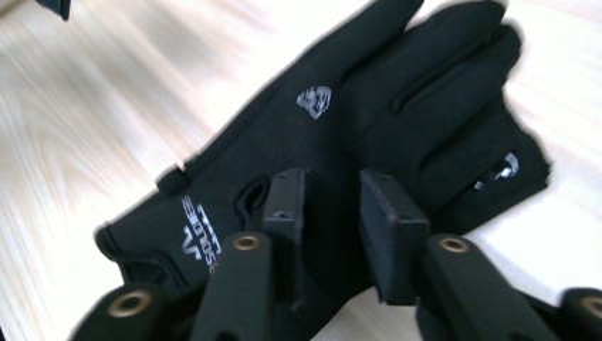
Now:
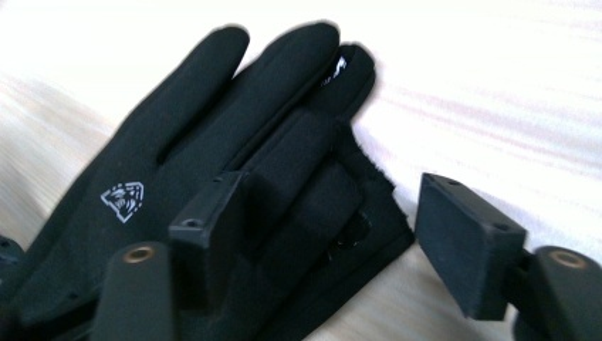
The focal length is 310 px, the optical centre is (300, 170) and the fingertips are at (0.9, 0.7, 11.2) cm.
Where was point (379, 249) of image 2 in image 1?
[526, 184]
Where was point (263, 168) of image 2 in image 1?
[432, 102]
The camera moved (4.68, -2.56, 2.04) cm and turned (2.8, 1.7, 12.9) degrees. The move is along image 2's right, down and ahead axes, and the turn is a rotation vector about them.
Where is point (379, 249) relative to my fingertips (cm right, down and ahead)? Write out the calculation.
Match in image 1: (526, 184)
Lens distortion: small
Corrected for the turn = (526, 184) rotated by (-2.8, -1.7, -12.9) degrees = (511, 150)
Parallax in x = 511 - 379 = 132 px
Pixels from centre = 511 - 300 = 211 px
Depth = (focal length × move right - pixels from centre × move ahead) / parallax = (310 × 4.68 - 211 × 2.04) / 132 = (1450.8 - 430.44) / 132 = 1020.36 / 132 = 7.7 cm
Right of the camera = (x - centre x) × depth / focal length = (379 - 300) × 7.7 / 310 = 2.0 cm
Down from the camera = (y - centre y) × depth / focal length = (249 - 170) × 7.7 / 310 = 2.0 cm
Offset = (right, down, depth) - fingertips = (2.0, 2.0, 7.7) - (0.9, 0.7, 11.2) = (1.1, 1.3, -3.5) cm
If I closed now, would that point be between the fingertips? maybe
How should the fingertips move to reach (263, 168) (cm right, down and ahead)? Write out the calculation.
Match in image 1: (432, 102)
Lens distortion: small
Corrected for the turn = (432, 102) rotated by (-2.8, -1.7, -12.9) degrees = (404, 92)
Parallax in x = 404 - 263 = 141 px
Pixels from centre = 404 - 300 = 104 px
Depth = (focal length × move right - pixels from centre × move ahead) / parallax = (310 × 4.68 - 104 × 2.04) / 141 = (1450.8 - 212.16) / 141 = 1238.64 / 141 = 8.8 cm
Right of the camera = (x - centre x) × depth / focal length = (263 - 300) × 8.8 / 310 = -1.1 cm
Down from the camera = (y - centre y) × depth / focal length = (168 - 170) × 8.8 / 310 = -0.1 cm
Offset = (right, down, depth) - fingertips = (-1.1, -0.1, 8.8) - (0.9, 0.7, 11.2) = (-2.0, -0.8, -2.4) cm
If I closed now, would that point be between the fingertips? maybe
